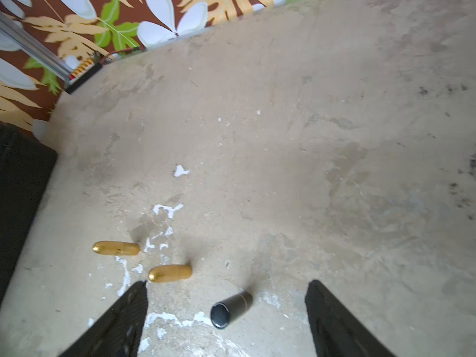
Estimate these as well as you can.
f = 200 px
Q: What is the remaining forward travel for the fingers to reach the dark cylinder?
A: ~4.9 cm.
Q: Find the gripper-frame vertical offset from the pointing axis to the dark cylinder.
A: Down: 9.2 cm.
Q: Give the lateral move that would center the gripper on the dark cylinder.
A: Right: 0.1 cm.
